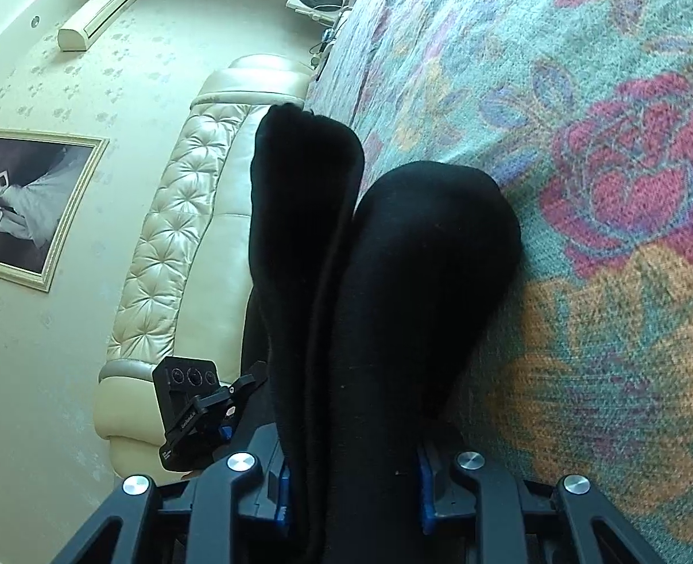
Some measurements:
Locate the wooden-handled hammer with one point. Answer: I can't answer that: there isn't a wooden-handled hammer in the photo.
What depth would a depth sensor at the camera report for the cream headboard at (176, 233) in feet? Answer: 4.4 feet.
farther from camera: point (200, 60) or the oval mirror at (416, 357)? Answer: The camera can't see the oval mirror from here.
